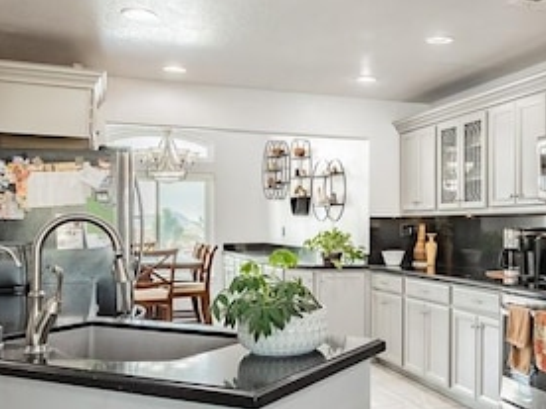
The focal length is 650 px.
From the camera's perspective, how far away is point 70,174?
4041mm

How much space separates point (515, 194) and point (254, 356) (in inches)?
119

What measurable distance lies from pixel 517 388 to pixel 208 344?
2.10 metres

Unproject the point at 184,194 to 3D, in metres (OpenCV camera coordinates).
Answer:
(-1.15, -0.13, 9.47)

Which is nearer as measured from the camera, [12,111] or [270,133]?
[12,111]

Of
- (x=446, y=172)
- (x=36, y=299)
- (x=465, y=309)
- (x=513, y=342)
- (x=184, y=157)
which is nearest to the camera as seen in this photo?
(x=36, y=299)

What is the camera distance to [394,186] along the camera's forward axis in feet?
19.6

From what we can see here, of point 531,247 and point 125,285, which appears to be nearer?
point 125,285

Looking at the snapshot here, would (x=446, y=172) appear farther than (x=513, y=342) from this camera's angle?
Yes

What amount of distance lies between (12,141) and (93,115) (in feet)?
1.89

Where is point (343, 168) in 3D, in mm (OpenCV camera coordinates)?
(779, -382, 6981)

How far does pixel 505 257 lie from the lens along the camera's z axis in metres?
4.55

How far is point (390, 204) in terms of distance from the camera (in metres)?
5.97

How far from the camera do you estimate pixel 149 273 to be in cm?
694

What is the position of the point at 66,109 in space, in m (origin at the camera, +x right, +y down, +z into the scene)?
(-1.25, -0.59, 4.44)

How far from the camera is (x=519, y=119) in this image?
4213 mm

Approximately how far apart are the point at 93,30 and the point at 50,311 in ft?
8.41

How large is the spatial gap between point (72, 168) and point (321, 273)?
94.8 inches

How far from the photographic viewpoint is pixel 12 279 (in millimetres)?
4035

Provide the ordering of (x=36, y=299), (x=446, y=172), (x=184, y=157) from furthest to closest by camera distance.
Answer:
(x=184, y=157), (x=446, y=172), (x=36, y=299)

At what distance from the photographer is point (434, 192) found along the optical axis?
211 inches

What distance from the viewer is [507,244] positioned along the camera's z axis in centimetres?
435

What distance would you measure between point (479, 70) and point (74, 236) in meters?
3.04
